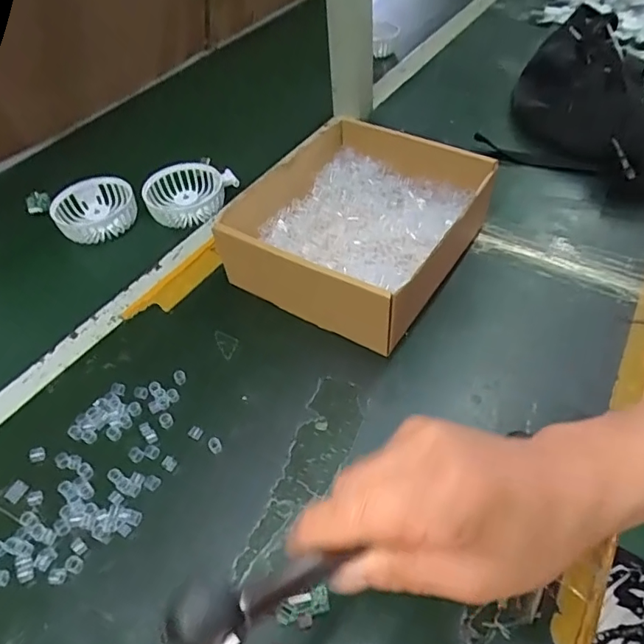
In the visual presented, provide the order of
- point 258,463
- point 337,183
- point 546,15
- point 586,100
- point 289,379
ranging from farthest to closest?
point 546,15 > point 586,100 > point 337,183 > point 289,379 > point 258,463

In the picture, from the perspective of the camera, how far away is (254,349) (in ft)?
1.385

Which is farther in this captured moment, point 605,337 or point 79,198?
point 79,198

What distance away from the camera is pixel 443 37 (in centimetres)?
83.0

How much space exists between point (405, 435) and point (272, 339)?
0.219 metres

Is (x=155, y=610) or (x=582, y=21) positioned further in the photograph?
(x=582, y=21)

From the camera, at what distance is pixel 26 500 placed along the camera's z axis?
1.116ft

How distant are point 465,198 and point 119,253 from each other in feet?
1.305

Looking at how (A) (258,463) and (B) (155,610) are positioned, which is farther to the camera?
(A) (258,463)

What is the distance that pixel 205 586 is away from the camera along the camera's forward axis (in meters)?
0.304

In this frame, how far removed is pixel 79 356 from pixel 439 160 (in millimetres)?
377

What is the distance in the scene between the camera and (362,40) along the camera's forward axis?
0.602 meters

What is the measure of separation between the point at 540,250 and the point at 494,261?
0.149ft

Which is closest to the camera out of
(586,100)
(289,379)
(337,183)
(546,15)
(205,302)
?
(289,379)

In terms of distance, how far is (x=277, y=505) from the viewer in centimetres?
33.4

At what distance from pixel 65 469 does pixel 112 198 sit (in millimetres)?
351

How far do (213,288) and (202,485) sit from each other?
190 mm

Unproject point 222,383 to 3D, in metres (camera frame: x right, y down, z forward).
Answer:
(-0.079, 0.049, 0.402)

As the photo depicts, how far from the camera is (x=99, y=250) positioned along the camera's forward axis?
1.992 feet

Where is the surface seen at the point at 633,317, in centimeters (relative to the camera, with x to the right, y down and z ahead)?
(25.7, -0.3, 42.0)

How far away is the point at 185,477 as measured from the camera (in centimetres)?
34.9

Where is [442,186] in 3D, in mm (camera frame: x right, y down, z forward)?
(117, -132, 495)

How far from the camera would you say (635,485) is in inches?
8.87
